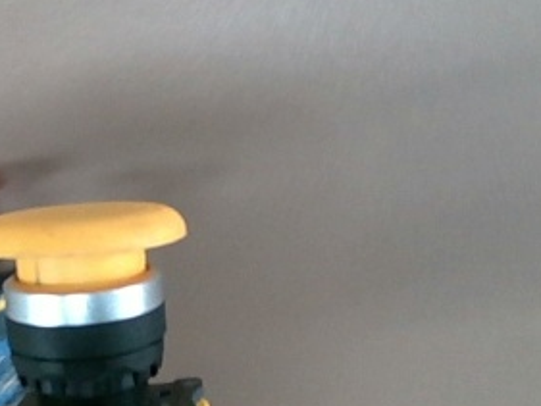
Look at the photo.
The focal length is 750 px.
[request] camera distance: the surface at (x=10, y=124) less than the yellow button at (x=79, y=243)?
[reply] Nope.
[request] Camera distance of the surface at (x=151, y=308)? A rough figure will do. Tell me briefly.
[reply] 13 cm or so.
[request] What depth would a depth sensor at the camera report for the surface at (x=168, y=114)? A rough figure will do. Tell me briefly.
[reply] 25 cm from the camera.
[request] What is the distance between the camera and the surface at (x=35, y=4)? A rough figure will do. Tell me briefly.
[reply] 24 cm.
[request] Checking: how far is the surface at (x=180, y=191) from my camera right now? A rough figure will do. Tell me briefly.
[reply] Depth: 25 cm.
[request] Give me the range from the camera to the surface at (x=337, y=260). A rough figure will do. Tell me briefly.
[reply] The surface at (x=337, y=260) sits about 26 cm away.
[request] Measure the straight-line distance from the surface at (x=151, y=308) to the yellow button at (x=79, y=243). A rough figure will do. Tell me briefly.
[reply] Roughly 2 cm.
